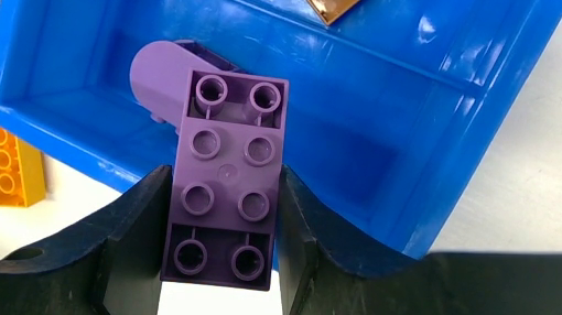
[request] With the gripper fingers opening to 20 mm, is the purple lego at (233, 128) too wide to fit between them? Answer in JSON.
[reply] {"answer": true}
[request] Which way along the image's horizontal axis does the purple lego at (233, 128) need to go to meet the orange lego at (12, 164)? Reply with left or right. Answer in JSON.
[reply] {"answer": "left"}
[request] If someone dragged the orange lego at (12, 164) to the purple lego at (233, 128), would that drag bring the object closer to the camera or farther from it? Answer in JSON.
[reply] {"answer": "closer"}
